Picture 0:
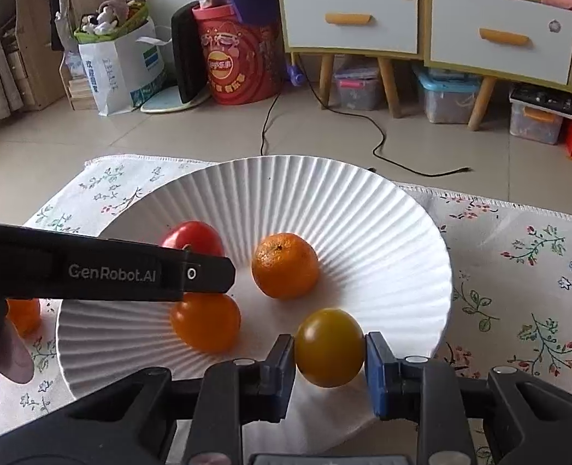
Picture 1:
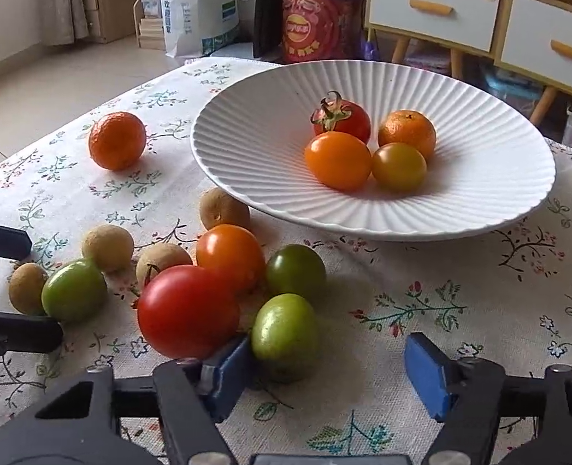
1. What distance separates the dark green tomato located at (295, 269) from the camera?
16.7 centimeters
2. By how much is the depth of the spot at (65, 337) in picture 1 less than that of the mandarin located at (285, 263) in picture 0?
4.5 centimeters
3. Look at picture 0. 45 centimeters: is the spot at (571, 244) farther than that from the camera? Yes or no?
no
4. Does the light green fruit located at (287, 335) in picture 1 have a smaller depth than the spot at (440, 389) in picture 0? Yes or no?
no
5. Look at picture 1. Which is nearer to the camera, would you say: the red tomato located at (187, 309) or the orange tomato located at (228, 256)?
the red tomato
